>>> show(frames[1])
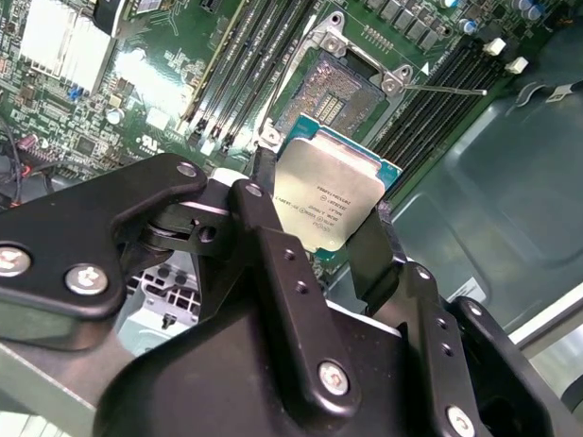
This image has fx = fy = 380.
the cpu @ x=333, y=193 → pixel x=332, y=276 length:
19.4 centimeters
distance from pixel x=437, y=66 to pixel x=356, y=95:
5.4 centimeters
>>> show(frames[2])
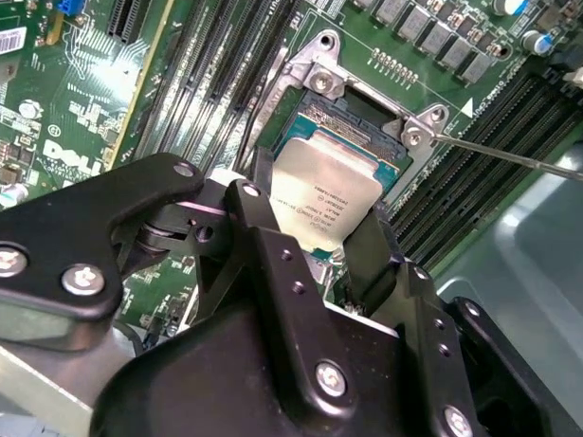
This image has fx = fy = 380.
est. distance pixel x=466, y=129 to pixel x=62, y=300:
16.2 centimeters
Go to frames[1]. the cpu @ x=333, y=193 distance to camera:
14.9 centimeters
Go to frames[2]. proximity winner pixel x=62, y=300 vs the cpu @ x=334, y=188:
Pixel x=62, y=300
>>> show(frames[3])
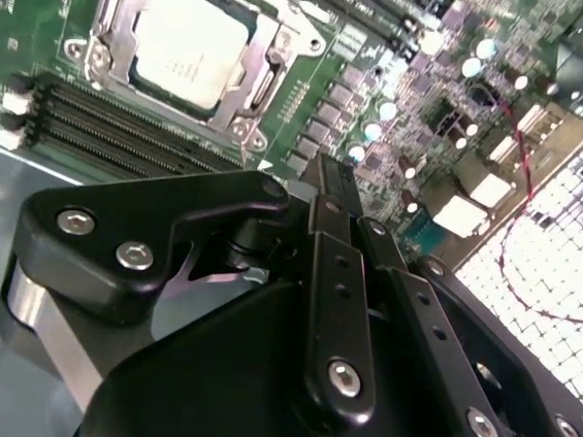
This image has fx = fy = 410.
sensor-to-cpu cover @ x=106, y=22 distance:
17.1 centimeters
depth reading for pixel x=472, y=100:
19.6 centimeters
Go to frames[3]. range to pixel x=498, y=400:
8.9 centimeters
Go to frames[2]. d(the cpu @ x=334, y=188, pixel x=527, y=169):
9.4 centimeters
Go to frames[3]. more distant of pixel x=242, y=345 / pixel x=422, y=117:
Pixel x=422, y=117
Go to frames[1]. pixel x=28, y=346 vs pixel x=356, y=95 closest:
Pixel x=28, y=346
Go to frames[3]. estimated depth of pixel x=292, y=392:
6.4 centimeters
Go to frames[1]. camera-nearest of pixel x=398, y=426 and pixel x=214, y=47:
Pixel x=398, y=426
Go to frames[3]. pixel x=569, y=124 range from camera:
18.0 centimeters
